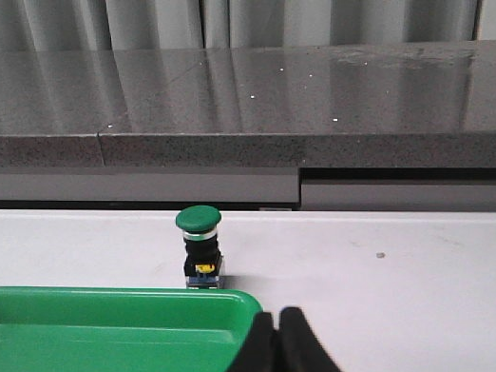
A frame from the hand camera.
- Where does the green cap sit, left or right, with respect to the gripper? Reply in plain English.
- Easy: left.
